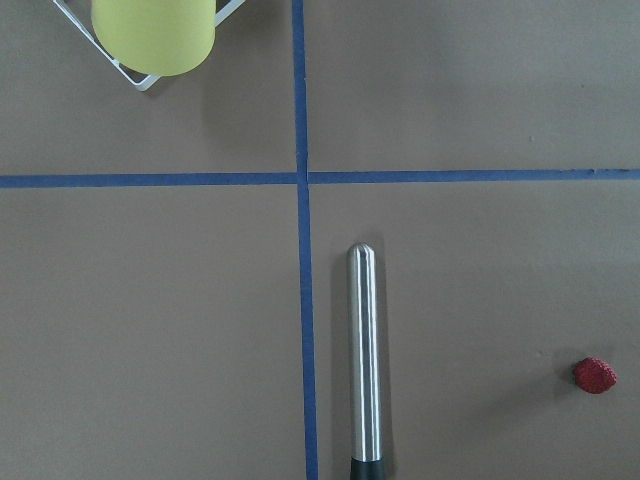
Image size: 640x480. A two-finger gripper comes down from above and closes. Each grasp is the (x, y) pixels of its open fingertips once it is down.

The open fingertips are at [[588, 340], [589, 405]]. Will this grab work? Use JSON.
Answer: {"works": true}

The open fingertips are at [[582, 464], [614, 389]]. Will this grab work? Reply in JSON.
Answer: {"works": false, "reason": "misses"}

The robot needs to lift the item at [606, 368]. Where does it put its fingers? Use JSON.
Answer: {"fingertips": [[577, 400], [595, 346]]}

